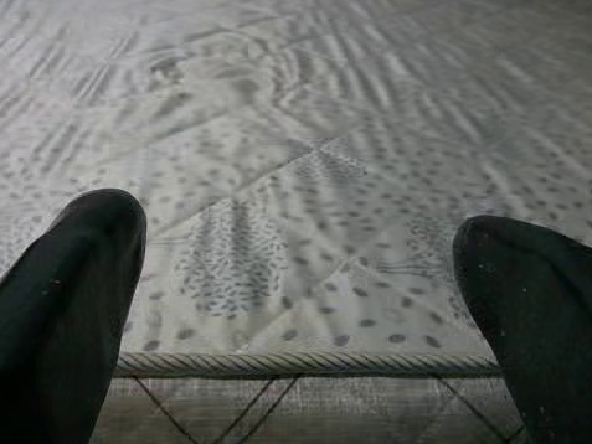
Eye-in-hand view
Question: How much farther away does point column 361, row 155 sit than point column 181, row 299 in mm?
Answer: 137

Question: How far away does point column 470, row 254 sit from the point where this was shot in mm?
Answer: 98

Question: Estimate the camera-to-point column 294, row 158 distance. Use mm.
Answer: 400

